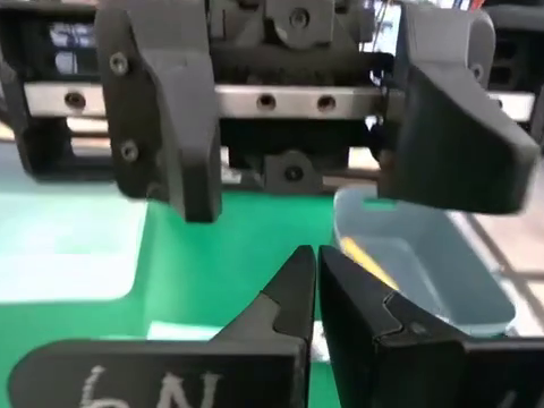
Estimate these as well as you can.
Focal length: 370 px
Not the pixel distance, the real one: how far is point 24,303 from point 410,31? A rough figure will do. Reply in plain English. The direct distance between point 24,303 and point 410,31 works out to 40 centimetres.
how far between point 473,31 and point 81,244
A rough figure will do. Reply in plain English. Measured point to point, point 473,31 and point 81,244 are 43 centimetres apart.
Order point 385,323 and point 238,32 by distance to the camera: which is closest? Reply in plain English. From the camera's viewpoint, the closer of point 385,323 and point 238,32 is point 385,323.
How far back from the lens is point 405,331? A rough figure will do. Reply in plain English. The distance between the lens and point 405,331 is 6 centimetres.
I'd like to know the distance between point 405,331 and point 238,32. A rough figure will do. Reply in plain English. The actual distance between point 405,331 and point 238,32 is close to 10 centimetres.
